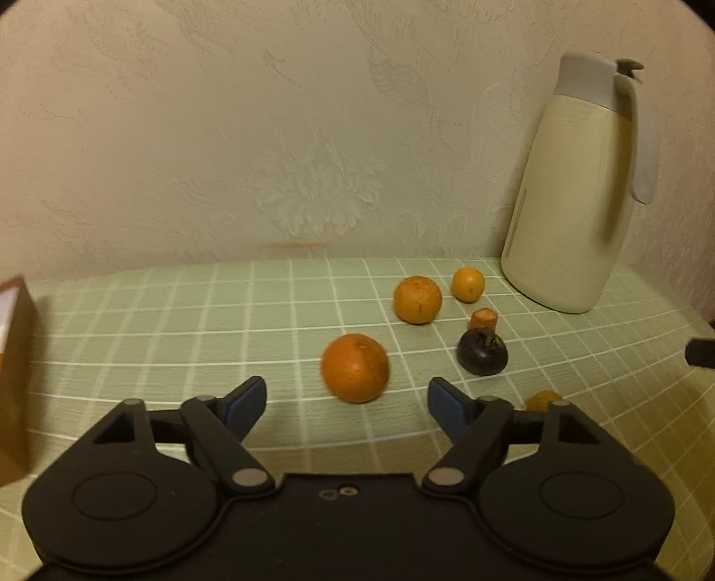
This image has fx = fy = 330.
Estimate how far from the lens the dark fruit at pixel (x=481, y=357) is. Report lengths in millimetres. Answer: ~216 mm
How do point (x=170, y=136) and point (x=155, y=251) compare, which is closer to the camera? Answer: point (x=170, y=136)
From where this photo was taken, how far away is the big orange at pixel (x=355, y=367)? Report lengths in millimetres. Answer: ~182 mm
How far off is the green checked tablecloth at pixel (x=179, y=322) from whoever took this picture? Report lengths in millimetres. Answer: ~242 mm
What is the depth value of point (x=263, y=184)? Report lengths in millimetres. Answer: ~305 mm
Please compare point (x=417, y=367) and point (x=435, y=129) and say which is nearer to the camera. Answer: point (x=417, y=367)
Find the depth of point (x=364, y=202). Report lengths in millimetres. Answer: ~336 mm
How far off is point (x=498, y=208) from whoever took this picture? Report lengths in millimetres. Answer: ~365 mm
